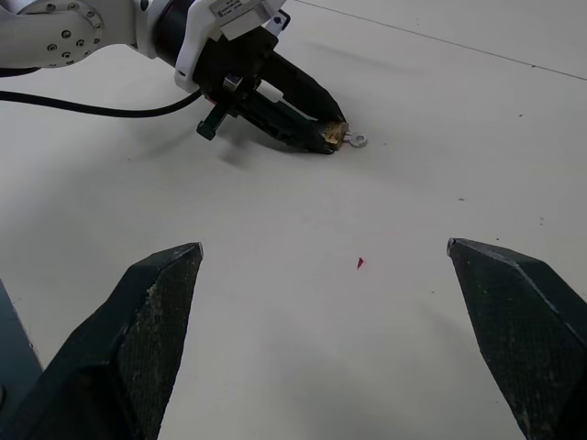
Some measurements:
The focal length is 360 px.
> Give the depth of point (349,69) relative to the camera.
30.3 cm
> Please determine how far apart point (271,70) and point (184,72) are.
6.2 cm
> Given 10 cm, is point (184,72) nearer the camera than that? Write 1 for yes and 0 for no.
0
